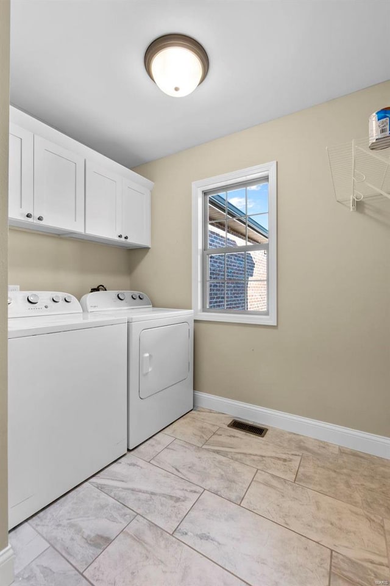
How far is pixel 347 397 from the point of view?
6.41 feet

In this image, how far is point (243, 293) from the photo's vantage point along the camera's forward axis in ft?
8.41

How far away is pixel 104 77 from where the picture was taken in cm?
179

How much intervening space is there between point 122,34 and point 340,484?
9.23 ft

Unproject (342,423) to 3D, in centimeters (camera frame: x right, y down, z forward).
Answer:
(107, 94, 197)

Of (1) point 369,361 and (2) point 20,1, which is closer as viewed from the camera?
(2) point 20,1

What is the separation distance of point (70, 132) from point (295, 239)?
2147 mm

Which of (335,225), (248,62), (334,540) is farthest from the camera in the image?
(335,225)

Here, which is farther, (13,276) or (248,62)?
(13,276)

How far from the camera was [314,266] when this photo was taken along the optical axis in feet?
6.79

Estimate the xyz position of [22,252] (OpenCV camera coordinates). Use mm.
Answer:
(-1343, -315, 2105)

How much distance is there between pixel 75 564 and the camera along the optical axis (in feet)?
3.61

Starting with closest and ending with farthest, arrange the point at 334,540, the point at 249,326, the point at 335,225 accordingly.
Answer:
the point at 334,540
the point at 335,225
the point at 249,326

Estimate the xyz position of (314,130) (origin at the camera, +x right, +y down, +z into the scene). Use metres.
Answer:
(0.91, -1.23, 2.06)

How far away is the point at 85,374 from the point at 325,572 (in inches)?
55.8

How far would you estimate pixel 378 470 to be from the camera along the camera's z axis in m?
1.68

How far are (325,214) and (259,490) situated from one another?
1.87 m

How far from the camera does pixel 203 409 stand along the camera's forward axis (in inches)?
101

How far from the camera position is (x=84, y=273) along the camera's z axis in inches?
102

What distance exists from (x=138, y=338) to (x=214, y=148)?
1.88 m

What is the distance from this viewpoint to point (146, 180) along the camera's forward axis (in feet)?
9.29

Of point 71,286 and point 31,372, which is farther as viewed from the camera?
point 71,286

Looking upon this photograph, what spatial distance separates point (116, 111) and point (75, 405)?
214cm
